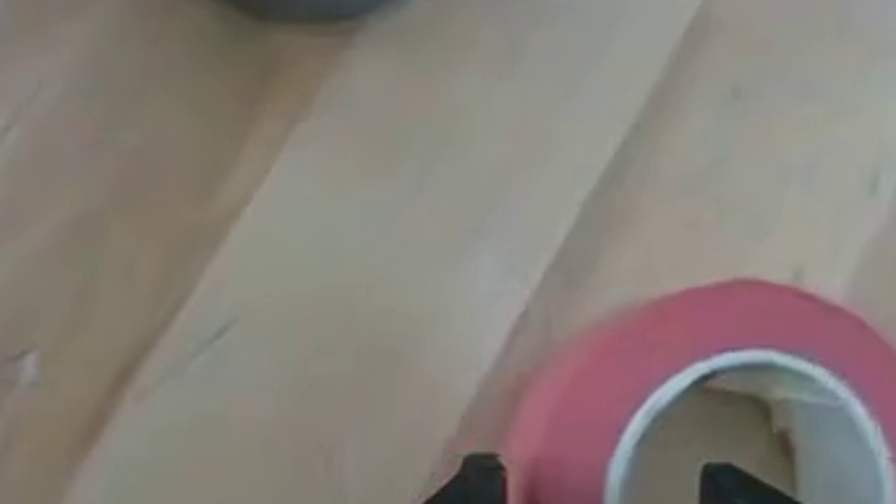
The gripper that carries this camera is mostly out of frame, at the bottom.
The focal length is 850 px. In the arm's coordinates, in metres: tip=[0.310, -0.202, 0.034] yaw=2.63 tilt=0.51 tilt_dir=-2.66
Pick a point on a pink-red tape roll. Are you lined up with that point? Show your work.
Pink-red tape roll: pixel (583, 479)
Going straight down, the gripper lands at: (585, 493)
Offset right in the image ≈ 0.000 m
Offset up in the image ≈ 0.001 m
Image right, in the arm's axes = (cos(yaw), sin(yaw)) = (cos(2.63), sin(2.63)) = (-0.872, 0.490)
Image up, in the arm's axes = (-sin(yaw), cos(yaw)) = (-0.490, -0.872)
Move = offset right × image right + offset up × image up = 0.000 × (-0.872, 0.490) + 0.001 × (-0.490, -0.872) = (0.000, -0.001) m
Target = tip + move = (0.310, -0.202) + (0.000, -0.001) = (0.310, -0.203) m
Distance to move = √(0.000² + (-0.001)²) = 0.001 m
Lined up (within 0.02 m)? 0.001 < 0.02, so yes
